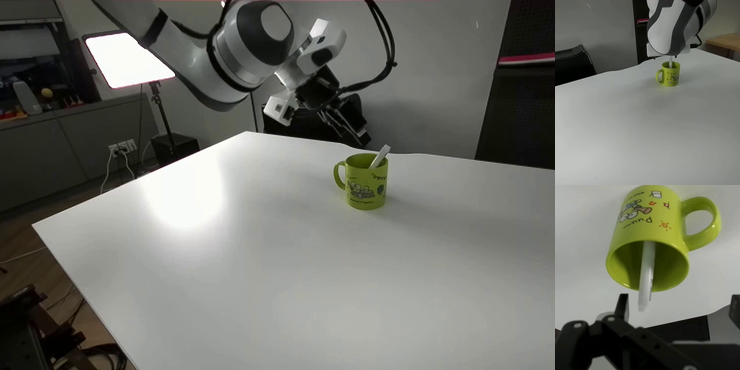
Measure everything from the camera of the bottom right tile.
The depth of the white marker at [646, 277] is 19.6 cm.
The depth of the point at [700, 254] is 30.8 cm.
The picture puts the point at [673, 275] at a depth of 21.8 cm.
